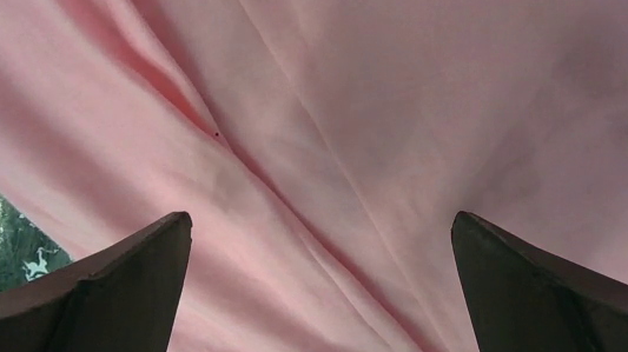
(1) Is the separation between the pink cloth at (318,62) and the tool tip below 100 millimeters? (yes/no)
Solution: yes
